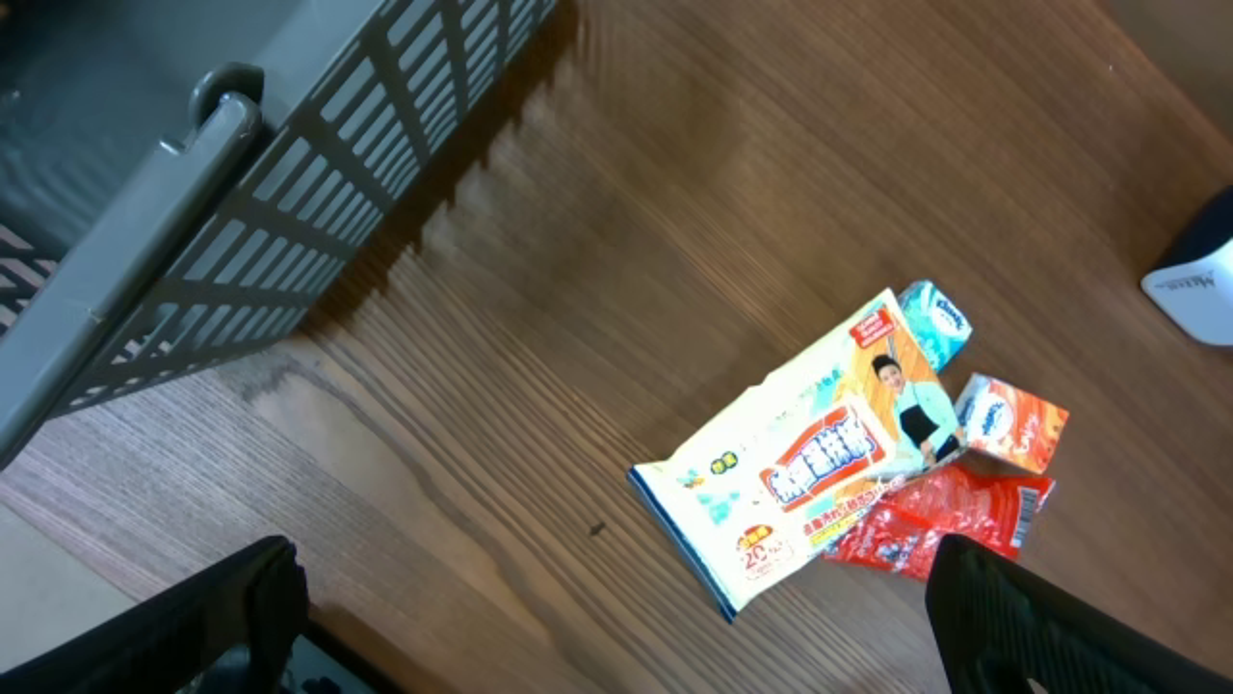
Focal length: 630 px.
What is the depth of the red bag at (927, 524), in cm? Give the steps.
True size ≈ 16.1 cm
Edge pixels: (835, 546), (1047, 496)
Apparent size = sqrt((1047 - 835)^2 + (546 - 496)^2) = 218 px
Depth = focal length * true size / apparent size = 630 * 16.1 / 218 = 46.5 cm
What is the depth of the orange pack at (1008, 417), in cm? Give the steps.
True size ≈ 5.2 cm
Edge pixels: (993, 456), (1020, 390)
Apparent size = sqrt((1020 - 993)^2 + (456 - 390)^2) = 71 px
Depth = focal length * true size / apparent size = 630 * 5.2 / 71 = 46.1 cm
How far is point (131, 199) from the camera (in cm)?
16.5
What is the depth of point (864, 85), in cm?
47.2
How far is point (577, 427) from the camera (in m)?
0.443
